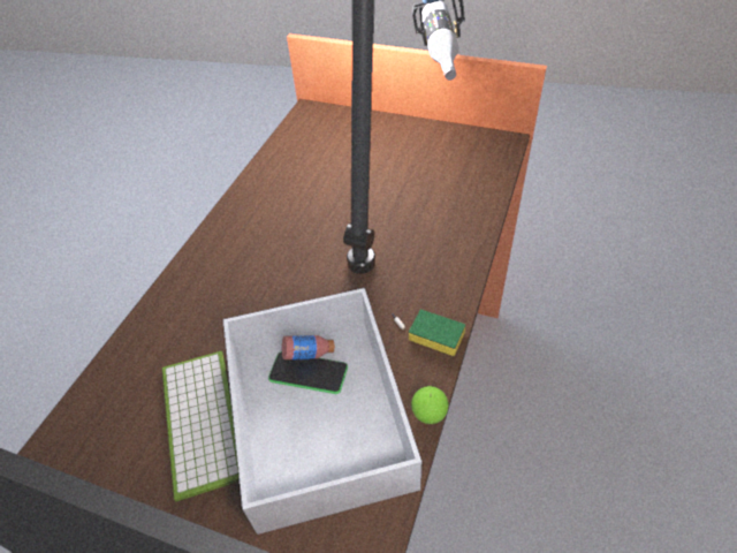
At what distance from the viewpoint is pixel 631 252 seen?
2669 mm

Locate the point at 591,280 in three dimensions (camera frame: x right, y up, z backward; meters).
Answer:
(0.996, -0.018, -2.569)

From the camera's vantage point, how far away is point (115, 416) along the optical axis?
3.892ft

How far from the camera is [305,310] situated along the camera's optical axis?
4.003 feet

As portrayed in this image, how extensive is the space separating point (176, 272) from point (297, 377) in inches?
18.40

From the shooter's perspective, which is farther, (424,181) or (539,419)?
(539,419)

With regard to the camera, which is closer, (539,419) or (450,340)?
(450,340)

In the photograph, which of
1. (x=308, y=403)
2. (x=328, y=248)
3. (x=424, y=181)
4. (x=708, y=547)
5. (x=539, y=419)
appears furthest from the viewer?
(x=539, y=419)

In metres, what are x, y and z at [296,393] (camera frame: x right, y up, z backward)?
(-0.150, -0.243, -1.198)

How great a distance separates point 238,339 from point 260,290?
0.627 ft

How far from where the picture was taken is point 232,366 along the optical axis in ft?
3.642

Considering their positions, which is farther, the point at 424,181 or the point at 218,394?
the point at 424,181

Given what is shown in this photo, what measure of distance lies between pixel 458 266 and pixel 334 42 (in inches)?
33.65

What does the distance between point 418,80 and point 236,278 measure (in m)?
0.847

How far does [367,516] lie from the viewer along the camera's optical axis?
1026 millimetres

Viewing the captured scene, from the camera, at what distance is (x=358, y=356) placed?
125.1 cm

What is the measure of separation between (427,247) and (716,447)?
139.1 cm

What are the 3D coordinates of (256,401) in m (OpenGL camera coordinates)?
(-0.232, -0.259, -1.190)

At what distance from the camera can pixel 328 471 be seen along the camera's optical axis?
1.082 metres

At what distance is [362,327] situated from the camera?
1.303 meters

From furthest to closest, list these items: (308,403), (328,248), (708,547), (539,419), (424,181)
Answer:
(539,419), (708,547), (424,181), (328,248), (308,403)

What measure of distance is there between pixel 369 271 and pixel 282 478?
1.775ft

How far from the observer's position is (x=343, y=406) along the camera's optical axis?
1.173 metres
